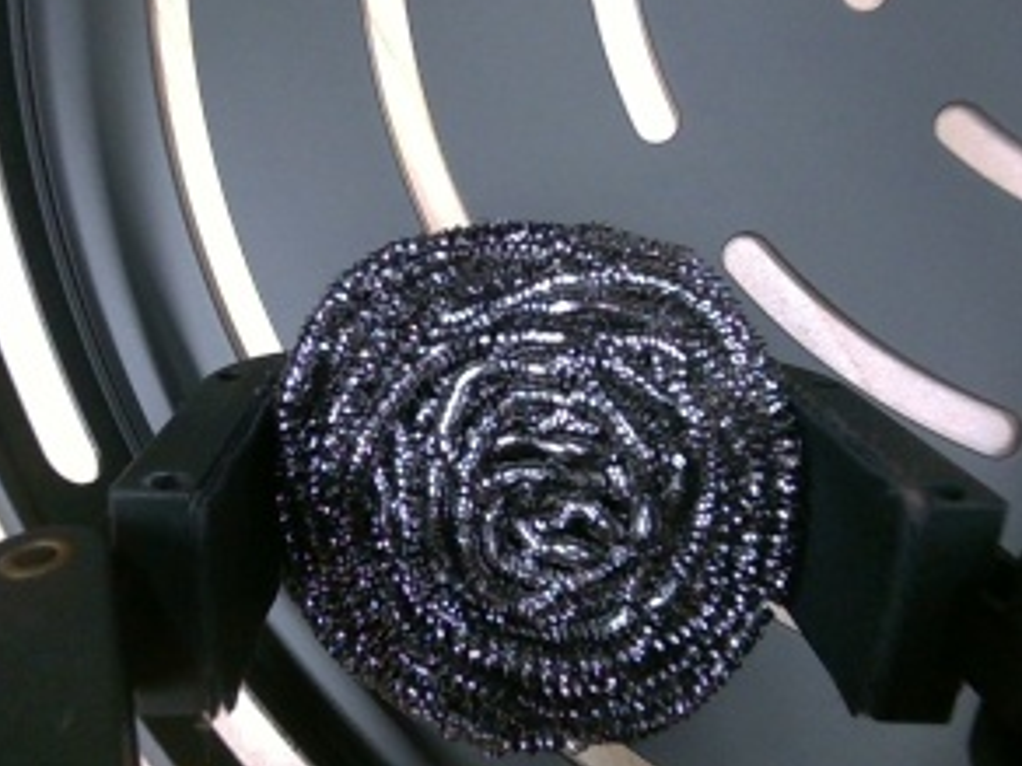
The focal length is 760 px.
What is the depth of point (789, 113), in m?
0.131
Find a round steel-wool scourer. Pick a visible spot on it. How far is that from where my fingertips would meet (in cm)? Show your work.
Where the fingertips would meet: at (499, 393), depth ≈ 11.2 cm
Round steel-wool scourer: at (540, 456), depth ≈ 6.5 cm
Ahead = object depth - fingertip depth = 6.5 - 11.2 = -4.7 cm
Right of the fingertips ≈ 0.0 cm
Down from the fingertips ≈ 0.3 cm
Total distance = sqrt(ahead^2 + right^2 + down^2) = sqrt((-4.7)^2 + 0.0^2 + 0.3^2) = 4.7 cm
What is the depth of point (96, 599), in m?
0.059
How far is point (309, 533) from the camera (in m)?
0.071
